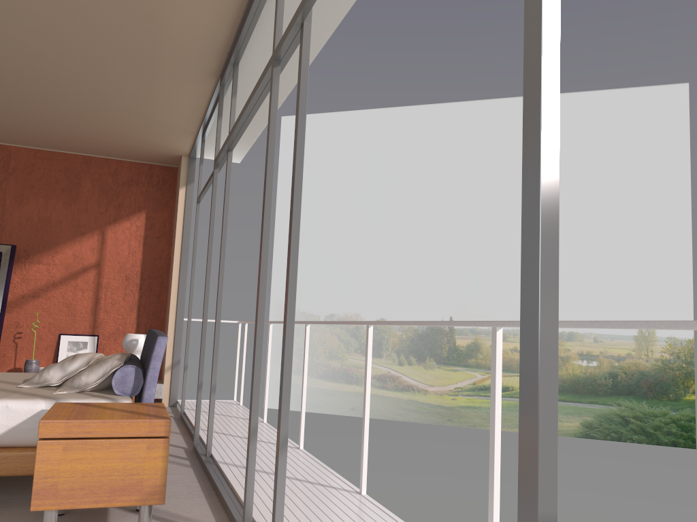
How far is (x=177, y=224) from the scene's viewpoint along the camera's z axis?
25.0ft

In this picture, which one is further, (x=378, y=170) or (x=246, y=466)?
(x=378, y=170)

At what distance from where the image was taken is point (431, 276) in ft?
77.7

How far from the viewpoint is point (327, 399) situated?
24.5 metres

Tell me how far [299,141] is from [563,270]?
69.1 ft

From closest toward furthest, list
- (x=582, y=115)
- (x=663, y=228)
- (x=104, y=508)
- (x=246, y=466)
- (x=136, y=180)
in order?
(x=246, y=466) < (x=104, y=508) < (x=136, y=180) < (x=663, y=228) < (x=582, y=115)

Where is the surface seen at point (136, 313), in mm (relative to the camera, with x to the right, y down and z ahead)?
(-2776, 691, 7904)

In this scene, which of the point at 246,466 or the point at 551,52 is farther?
the point at 246,466

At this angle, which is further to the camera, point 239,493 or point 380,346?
point 380,346

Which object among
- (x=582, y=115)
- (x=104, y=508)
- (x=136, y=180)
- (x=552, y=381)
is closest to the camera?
(x=552, y=381)

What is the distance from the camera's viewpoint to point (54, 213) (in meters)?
7.68

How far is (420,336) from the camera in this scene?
77.1 ft

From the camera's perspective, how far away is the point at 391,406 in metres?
23.5

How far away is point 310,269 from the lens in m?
25.4

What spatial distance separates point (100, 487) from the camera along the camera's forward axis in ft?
8.90

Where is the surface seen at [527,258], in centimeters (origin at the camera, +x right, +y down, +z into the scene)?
(29, 0, 96)

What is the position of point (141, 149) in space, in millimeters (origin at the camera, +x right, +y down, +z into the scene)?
(-2597, -1394, 7563)

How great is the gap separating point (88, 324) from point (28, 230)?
1394 millimetres

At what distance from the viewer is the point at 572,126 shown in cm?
2261

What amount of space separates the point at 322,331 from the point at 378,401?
143 inches

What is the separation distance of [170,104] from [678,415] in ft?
66.9

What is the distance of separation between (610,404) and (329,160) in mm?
14415

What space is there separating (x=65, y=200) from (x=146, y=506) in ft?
19.5
